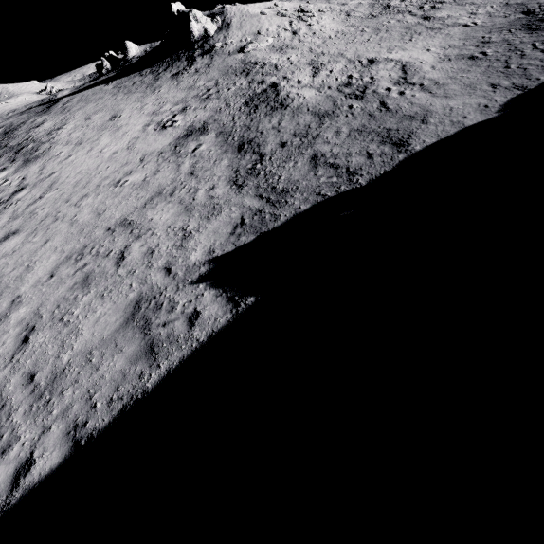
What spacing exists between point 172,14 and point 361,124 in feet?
92.6

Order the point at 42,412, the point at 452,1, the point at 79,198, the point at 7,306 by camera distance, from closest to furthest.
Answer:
the point at 42,412 < the point at 7,306 < the point at 79,198 < the point at 452,1

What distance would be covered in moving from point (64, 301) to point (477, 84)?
56.2 feet

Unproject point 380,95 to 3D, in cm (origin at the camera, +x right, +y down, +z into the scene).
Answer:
(513, -841, 1464)

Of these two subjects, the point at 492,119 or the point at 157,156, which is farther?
the point at 157,156

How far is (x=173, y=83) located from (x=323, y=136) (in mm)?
17306

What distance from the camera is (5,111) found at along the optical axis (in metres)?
36.2

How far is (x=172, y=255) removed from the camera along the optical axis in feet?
30.6

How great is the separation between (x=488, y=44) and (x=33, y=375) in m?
23.3

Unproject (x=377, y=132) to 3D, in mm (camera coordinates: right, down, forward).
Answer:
(4089, -5438, 11968)

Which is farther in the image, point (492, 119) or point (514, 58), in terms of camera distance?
point (514, 58)

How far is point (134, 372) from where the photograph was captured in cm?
645

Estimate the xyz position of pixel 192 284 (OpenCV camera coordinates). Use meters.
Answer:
(-2.16, 0.35, 8.16)

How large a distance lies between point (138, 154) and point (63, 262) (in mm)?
7791

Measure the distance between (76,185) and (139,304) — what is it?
32.9 ft

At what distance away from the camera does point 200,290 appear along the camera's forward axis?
26.0 feet

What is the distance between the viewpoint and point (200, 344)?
658 cm

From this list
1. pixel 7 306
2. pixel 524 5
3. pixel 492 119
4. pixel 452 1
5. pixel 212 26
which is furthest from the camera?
pixel 212 26

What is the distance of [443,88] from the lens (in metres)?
13.3

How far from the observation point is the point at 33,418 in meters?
6.23

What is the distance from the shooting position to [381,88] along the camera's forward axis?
49.9 ft

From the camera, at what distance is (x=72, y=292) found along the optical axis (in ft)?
29.5

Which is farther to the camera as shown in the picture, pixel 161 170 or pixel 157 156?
pixel 157 156
